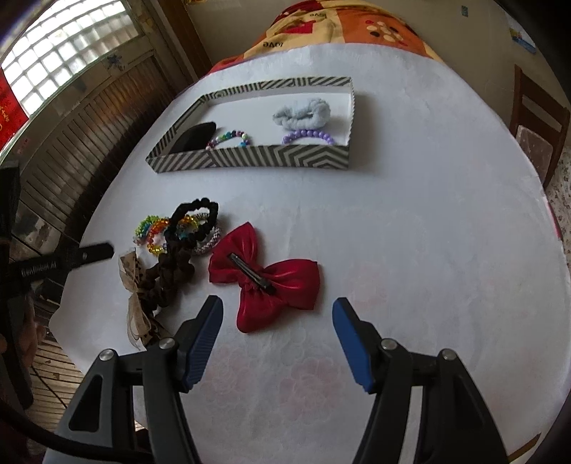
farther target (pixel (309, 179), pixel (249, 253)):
pixel (309, 179)
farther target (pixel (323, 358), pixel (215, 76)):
pixel (215, 76)
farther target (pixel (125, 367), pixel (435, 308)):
pixel (435, 308)
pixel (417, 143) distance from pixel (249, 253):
267 millimetres
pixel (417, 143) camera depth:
232 millimetres
